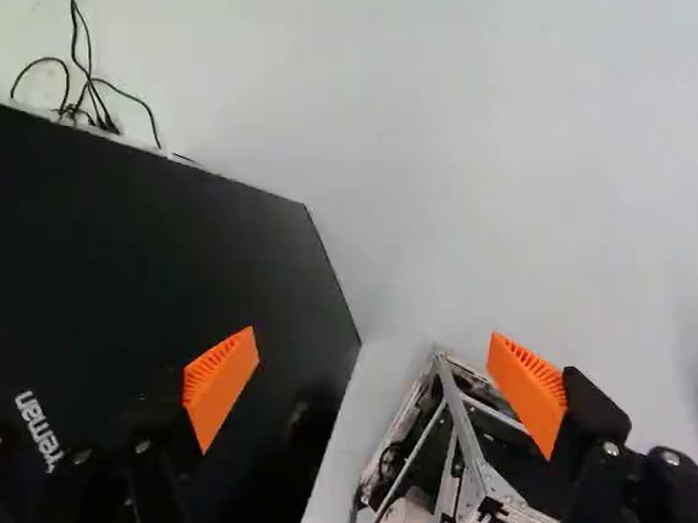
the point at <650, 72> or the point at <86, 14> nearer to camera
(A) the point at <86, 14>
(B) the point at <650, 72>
B
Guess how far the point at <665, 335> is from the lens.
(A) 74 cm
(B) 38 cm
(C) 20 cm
A
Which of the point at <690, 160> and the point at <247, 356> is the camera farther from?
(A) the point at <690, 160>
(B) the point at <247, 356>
A
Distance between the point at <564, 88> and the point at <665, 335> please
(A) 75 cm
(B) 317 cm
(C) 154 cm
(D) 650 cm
A
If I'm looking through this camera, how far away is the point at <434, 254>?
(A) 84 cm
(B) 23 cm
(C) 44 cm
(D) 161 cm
A
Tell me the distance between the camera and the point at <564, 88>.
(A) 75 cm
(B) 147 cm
A
